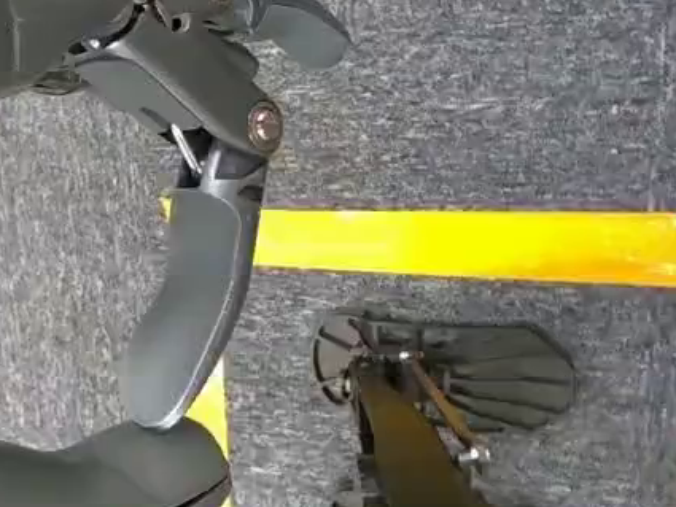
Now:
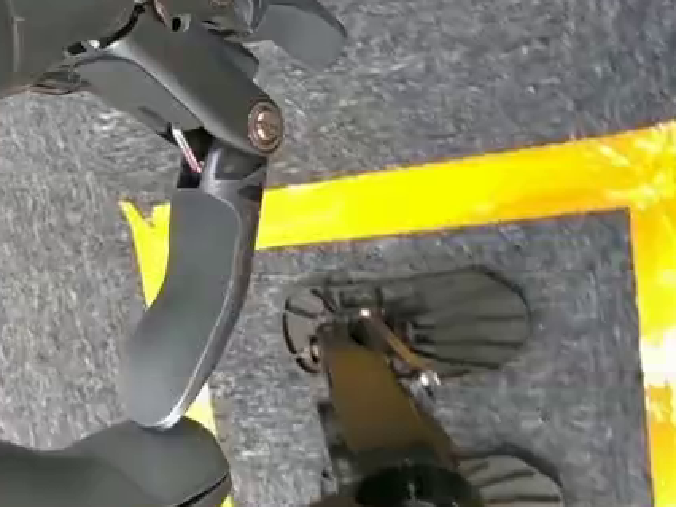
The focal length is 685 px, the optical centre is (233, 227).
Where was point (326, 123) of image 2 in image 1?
[390, 152]
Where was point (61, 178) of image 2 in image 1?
[103, 165]
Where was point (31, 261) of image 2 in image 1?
[60, 243]
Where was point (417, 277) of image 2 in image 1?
[461, 324]
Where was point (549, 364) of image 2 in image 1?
[586, 434]
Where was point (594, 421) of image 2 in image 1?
[624, 499]
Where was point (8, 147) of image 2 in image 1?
[53, 124]
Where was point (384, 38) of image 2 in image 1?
[465, 75]
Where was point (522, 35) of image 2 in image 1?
[614, 94]
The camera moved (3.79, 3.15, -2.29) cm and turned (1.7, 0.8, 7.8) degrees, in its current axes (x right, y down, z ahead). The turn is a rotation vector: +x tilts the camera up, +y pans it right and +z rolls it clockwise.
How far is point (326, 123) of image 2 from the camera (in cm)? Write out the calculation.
Same point in image 1: (390, 152)
Lens distortion: small
With the camera's turn undone = (390, 152) rotated by (-1.7, -0.8, -7.8) degrees = (369, 153)
Parallax in x = 369 - 326 = 43 px
Pixels from centre = 369 - 233 = 136 px
Depth = (focal length * move right - pixels from centre * move ahead) / parallax = (685 * 3.79 - 136 * (-2.29)) / 43 = (2596.15 - (-311.44)) / 43 = 2907.59 / 43 = 67.6 cm
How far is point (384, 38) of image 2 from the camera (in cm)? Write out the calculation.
Same point in image 1: (465, 75)
Lens distortion: small
With the camera's turn undone = (465, 75) rotated by (-1.7, -0.8, -7.8) degrees = (432, 68)
Parallax in x = 432 - 384 = 48 px
Pixels from centre = 432 - 233 = 199 px
Depth = (focal length * move right - pixels from centre * move ahead) / parallax = (685 * 3.79 - 199 * (-2.29)) / 48 = (2596.15 - (-455.71)) / 48 = 3051.86 / 48 = 63.6 cm
